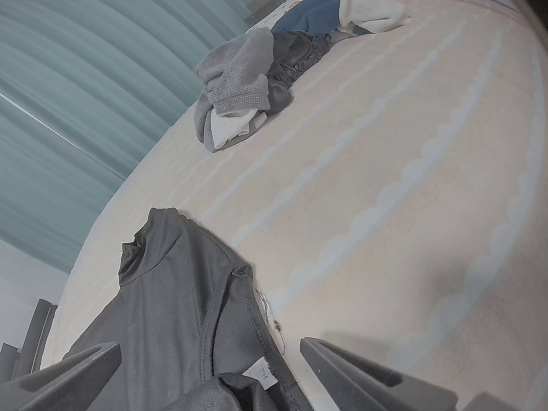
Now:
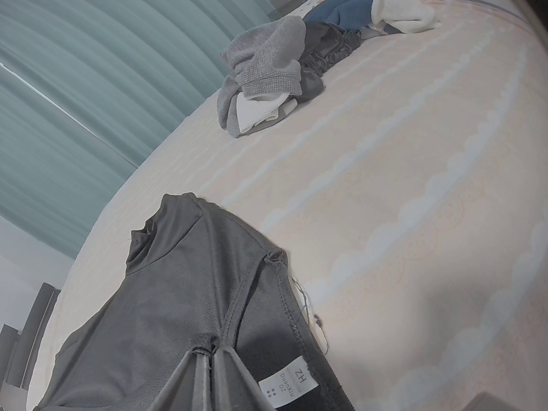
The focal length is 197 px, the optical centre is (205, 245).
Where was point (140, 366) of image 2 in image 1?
[135, 372]
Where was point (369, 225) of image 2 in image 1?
[322, 238]
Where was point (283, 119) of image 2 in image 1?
[253, 133]
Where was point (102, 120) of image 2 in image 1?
[88, 134]
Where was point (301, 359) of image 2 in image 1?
[263, 359]
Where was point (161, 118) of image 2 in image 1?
[145, 130]
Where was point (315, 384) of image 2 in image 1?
[275, 380]
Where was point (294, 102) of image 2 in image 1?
[263, 115]
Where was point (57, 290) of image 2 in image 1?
[54, 306]
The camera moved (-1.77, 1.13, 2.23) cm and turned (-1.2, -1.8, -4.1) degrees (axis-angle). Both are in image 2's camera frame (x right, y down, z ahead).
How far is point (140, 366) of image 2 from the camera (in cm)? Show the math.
Same point in image 1: (135, 372)
Lens distortion: too large to triangulate
Estimated depth ≈ 17.5 cm
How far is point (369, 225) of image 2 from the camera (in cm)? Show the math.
Same point in image 1: (322, 238)
Lens distortion: too large to triangulate
Estimated depth ≈ 10.6 cm
